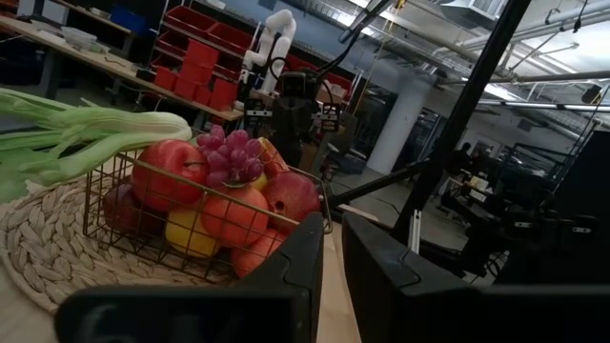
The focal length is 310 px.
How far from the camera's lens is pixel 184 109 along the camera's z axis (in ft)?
8.537

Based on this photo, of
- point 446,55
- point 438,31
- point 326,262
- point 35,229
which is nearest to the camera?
point 35,229

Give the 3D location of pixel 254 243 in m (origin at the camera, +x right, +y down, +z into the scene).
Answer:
(-0.062, 0.082, 0.368)

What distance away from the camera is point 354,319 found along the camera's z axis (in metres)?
0.433

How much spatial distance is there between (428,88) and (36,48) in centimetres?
535.9

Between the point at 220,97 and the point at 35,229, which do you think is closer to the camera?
the point at 35,229

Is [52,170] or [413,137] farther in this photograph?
[413,137]

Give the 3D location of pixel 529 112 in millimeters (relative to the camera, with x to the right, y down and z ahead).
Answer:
(3619, -1004, 4969)

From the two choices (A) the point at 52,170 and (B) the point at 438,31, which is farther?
(B) the point at 438,31

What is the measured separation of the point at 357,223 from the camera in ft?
0.306

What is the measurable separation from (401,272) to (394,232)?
2.618 ft

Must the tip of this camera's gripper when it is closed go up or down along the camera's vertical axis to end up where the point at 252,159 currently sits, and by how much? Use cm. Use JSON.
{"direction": "up", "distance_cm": 3.6}

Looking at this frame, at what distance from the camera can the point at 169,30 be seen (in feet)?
12.457

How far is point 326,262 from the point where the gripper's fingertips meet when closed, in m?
0.469

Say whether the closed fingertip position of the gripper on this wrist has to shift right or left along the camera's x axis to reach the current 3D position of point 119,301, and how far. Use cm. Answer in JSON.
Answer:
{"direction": "left", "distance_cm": 3.1}

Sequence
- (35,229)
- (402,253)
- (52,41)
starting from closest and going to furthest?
(402,253), (35,229), (52,41)

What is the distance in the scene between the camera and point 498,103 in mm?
5078

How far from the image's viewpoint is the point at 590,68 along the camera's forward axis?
12.571ft

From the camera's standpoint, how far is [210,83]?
8.028 ft

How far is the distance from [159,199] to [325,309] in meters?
0.263

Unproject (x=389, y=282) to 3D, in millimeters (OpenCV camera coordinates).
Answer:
(17, 22, 63)

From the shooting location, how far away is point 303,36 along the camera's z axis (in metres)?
4.920

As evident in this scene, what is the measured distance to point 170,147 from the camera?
32.9cm

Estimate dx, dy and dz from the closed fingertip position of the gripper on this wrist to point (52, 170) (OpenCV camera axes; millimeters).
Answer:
(-229, -23, 153)

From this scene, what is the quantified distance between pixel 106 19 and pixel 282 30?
8.365 feet

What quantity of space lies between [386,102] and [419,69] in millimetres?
794

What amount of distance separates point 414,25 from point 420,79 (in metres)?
1.033
